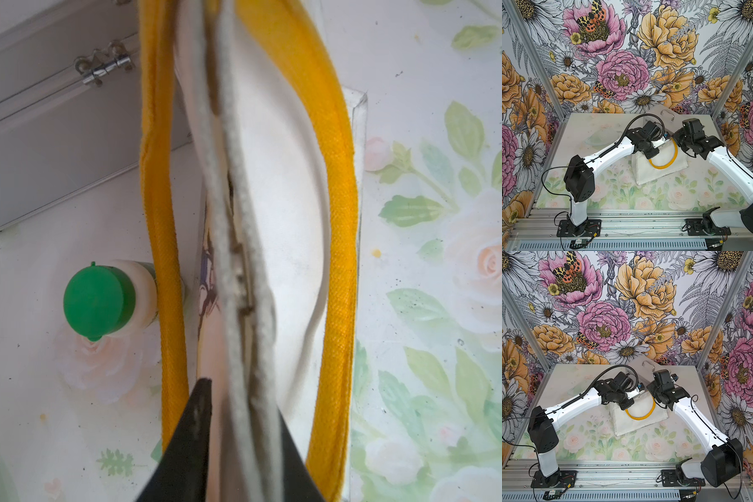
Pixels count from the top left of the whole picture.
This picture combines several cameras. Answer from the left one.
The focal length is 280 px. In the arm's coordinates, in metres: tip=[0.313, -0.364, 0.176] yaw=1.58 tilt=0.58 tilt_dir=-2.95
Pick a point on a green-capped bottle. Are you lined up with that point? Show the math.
Green-capped bottle: at (97, 300)
Going straight down, the gripper lands at: (255, 321)
Error right in the image ≈ -0.090 m
Error up in the image ≈ 0.027 m
Image right, in the arm's axes = (cos(yaw), sin(yaw)) = (cos(1.58), sin(1.58)) = (-0.009, 1.000)
Image up, in the arm's axes = (-sin(yaw), cos(yaw)) = (-1.000, -0.009)
Move = error right · image right + error up · image up = -0.090 · (-0.009, 1.000) + 0.027 · (-1.000, -0.009) = (-0.026, -0.090) m
New position = tip + move = (0.313, -0.364) + (-0.026, -0.090) = (0.287, -0.454) m
Length of the move = √((-0.026)² + (-0.090)²) = 0.094 m
Lined up (within 0.02 m)? 0.094 ≥ 0.02, so no
